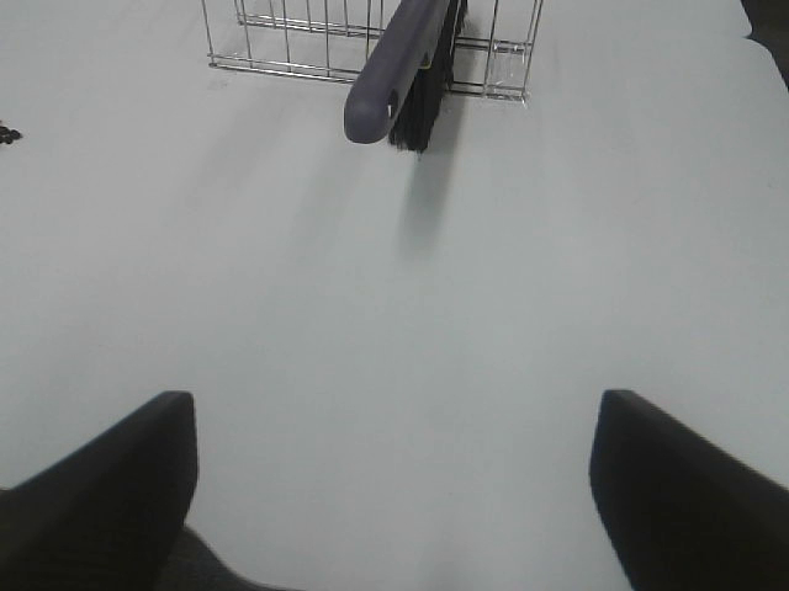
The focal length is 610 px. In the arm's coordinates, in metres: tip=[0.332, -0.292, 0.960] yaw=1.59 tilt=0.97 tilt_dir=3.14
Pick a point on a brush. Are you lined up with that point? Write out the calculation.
Brush: at (397, 64)
Spot straight below the gripper: below the picture
Gap right in the picture: about 0.011 m
Gap up in the picture: about 0.269 m
Picture right, in the arm's axes = (cos(yaw), sin(yaw)) = (cos(1.59), sin(1.59)) = (-0.019, 1.000)
Picture up, in the arm's axes = (-sin(yaw), cos(yaw)) = (-1.000, -0.019)
Move = gap right * picture right + gap up * picture up = 0.011 * (-0.019, 1.000) + 0.269 * (-1.000, -0.019) = (-0.269, 0.006) m
Target = tip + move = (0.332, -0.292) + (-0.269, 0.006) = (0.063, -0.286) m
Length of the move = sqrt((-0.269)^2 + 0.006^2) = 0.269 m
Lined up (within 0.02 m)? 0.269 >= 0.02, so no
